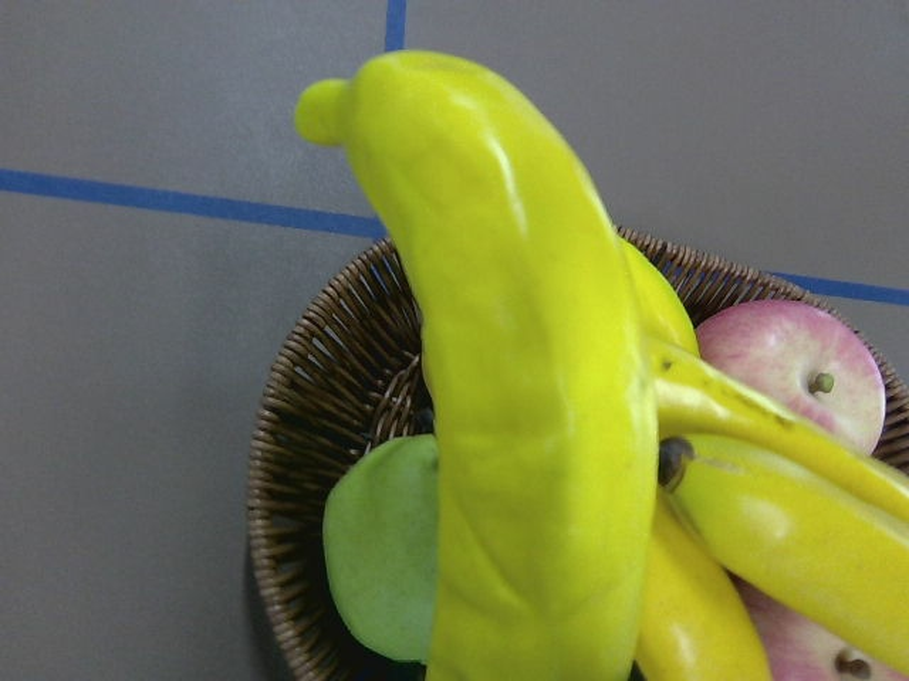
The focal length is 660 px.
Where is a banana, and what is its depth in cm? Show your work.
Pixel: (815, 546)
Edges: (764, 592), (830, 482)
Size in pixels = sqrt((830 - 764)^2 + (592 - 482)^2) = 128 px
Actual size: about 3.7 cm
Distance = focal length * actual size / size in pixels = 660 * 3.7 / 128 = 19.1 cm
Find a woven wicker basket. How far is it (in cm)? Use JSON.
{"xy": [345, 390], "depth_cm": 27.1}
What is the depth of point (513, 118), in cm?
11.8
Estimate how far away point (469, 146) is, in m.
0.114
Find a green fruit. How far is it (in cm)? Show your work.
Pixel: (379, 521)
Edges: (379, 446), (379, 653)
Size in pixels = 653 - 446 = 207 px
Actual size: about 6.9 cm
Distance = focal length * actual size / size in pixels = 660 * 6.9 / 207 = 22.0 cm
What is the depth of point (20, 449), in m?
0.251
